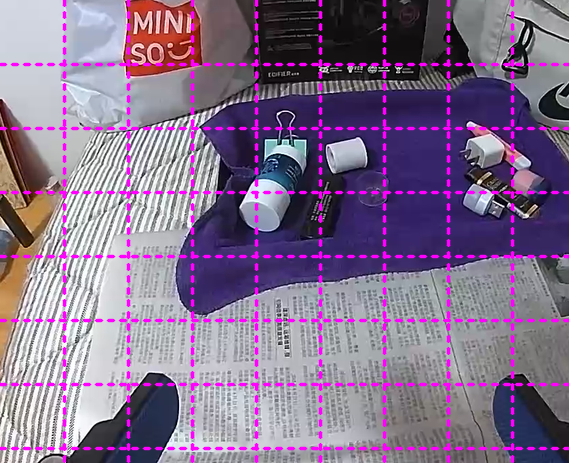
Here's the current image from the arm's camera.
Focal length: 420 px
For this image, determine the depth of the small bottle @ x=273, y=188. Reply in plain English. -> It's roughly 33.6 centimetres from the lens.
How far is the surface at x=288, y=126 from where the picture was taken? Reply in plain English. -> I'd estimate 43.1 centimetres.
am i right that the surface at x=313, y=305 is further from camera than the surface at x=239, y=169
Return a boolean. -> False
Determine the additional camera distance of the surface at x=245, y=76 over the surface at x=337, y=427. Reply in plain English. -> The surface at x=245, y=76 is 27.4 centimetres farther back.
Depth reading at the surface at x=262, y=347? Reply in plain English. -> Roughly 28.4 centimetres.
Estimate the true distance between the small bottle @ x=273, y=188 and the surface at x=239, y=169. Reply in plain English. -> Close to 4.8 centimetres.
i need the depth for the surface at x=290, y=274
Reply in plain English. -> It's roughly 30.9 centimetres from the lens.
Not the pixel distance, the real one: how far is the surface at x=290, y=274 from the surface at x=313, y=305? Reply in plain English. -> Around 2.9 centimetres, point to point.
